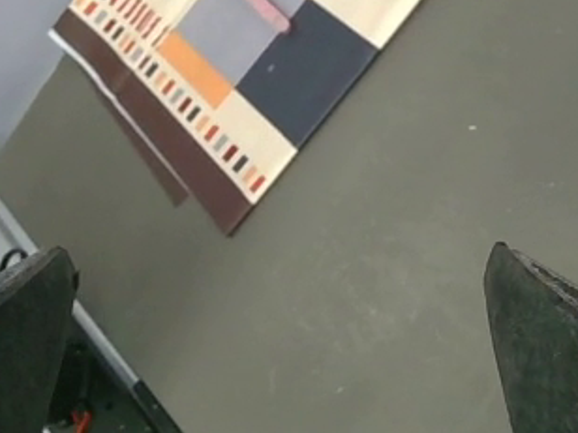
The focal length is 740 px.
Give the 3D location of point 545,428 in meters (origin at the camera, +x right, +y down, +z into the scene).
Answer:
(0.040, 0.033, 0.117)

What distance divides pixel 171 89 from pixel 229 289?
0.187 meters

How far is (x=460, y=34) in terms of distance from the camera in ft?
1.588

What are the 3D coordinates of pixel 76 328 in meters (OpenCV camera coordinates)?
(-0.171, 0.090, 0.600)

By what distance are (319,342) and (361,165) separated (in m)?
0.120

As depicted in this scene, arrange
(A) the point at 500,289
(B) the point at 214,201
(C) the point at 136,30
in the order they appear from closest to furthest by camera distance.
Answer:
(A) the point at 500,289 < (B) the point at 214,201 < (C) the point at 136,30

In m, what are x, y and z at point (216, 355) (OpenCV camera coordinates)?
(-0.051, 0.097, 0.527)

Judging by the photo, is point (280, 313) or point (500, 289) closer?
point (500, 289)

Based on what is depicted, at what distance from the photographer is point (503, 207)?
442 mm

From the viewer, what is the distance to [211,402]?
520mm

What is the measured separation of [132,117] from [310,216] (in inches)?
8.24

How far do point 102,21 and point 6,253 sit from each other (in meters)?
0.228

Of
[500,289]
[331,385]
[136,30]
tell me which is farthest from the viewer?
[136,30]

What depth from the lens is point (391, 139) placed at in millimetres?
494

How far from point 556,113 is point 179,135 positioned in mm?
296

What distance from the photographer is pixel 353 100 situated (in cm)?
51.7

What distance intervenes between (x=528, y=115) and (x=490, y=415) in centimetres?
17.9

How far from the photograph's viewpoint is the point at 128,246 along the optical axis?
59.8 centimetres

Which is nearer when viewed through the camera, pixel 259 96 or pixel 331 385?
pixel 331 385

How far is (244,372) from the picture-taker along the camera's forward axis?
1.675 ft

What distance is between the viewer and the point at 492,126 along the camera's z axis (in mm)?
457

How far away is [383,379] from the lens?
45.6 centimetres

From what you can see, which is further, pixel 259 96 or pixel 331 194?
pixel 259 96
